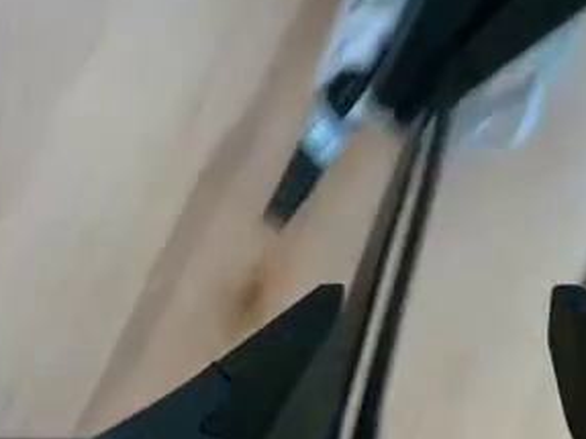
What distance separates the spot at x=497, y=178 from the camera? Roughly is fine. 23 cm
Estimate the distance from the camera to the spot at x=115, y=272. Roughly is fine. 22 cm
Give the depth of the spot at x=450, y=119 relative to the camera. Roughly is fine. 23 cm
